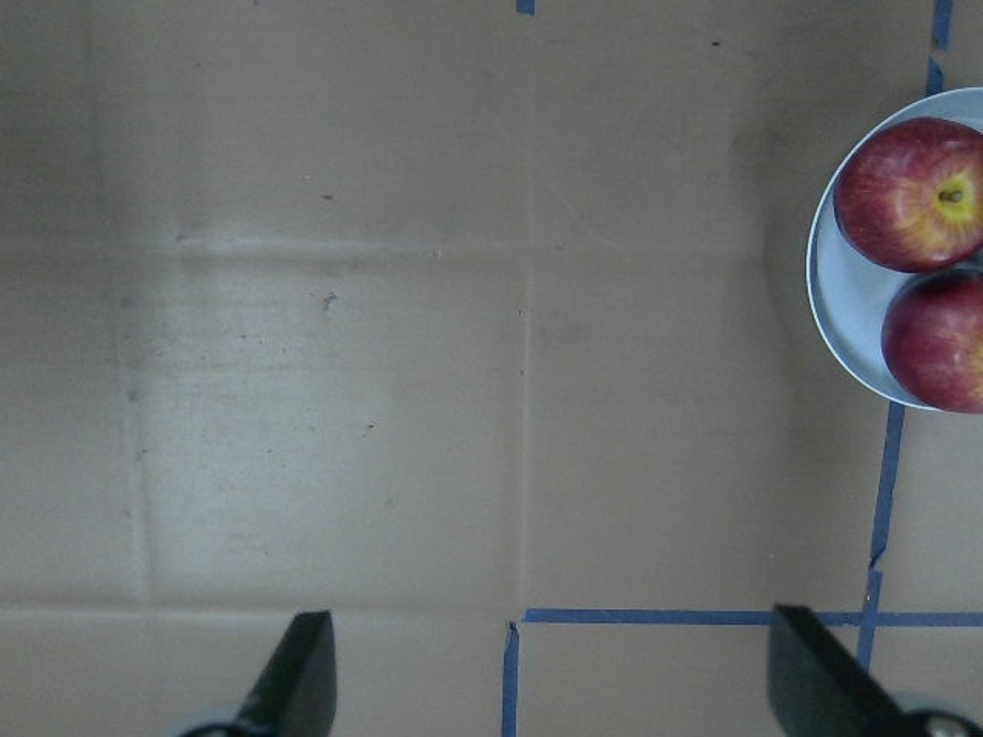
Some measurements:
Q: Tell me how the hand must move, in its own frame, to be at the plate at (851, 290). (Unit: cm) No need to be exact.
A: 20 centimetres right, 8 centimetres up and 27 centimetres forward
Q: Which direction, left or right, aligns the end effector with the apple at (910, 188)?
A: Right
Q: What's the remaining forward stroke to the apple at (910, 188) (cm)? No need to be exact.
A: Around 20 centimetres
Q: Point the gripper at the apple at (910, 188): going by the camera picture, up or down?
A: Up
